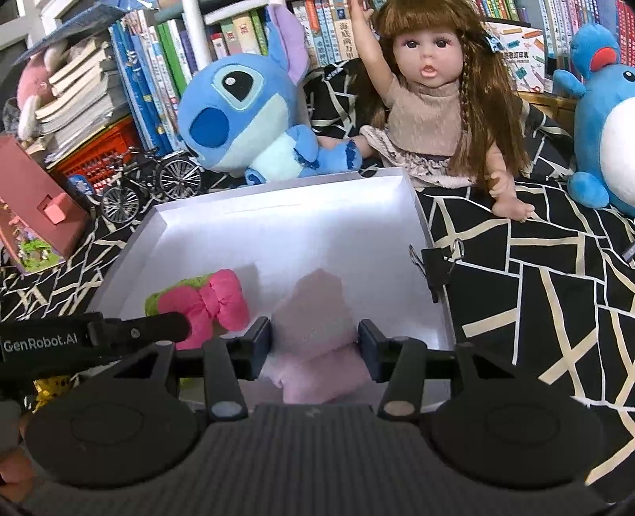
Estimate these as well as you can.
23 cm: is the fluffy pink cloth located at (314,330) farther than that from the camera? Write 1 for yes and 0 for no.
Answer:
0
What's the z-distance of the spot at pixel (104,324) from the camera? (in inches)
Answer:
3.9 in
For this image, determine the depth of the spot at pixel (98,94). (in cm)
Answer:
29.5 cm
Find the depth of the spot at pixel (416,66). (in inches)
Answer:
8.6 in
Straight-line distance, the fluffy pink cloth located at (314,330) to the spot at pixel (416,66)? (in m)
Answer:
0.241 m
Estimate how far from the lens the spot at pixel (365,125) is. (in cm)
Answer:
34.5 cm
